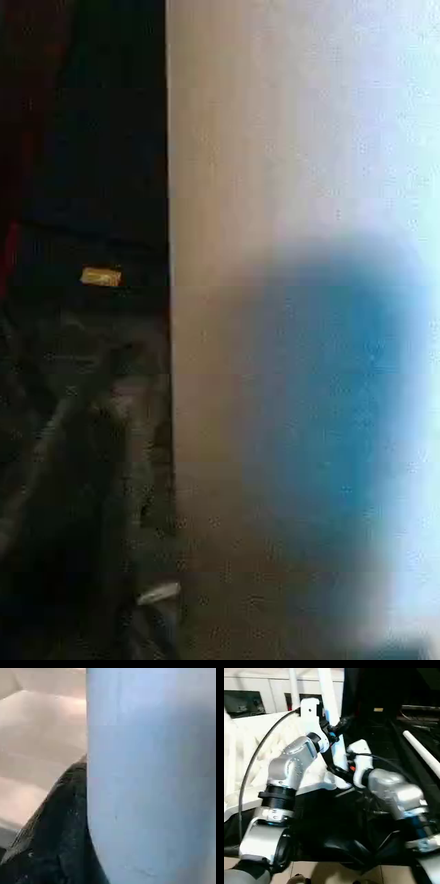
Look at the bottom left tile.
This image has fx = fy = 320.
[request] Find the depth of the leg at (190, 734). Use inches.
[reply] Approximately 2 inches
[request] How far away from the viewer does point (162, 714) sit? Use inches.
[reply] Approximately 2 inches
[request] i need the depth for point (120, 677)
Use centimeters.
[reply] Approximately 6 centimeters
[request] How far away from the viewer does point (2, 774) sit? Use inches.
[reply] Approximately 9 inches
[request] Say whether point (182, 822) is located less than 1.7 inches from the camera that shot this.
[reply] No
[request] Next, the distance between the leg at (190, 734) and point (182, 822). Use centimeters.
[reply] Approximately 2 centimeters
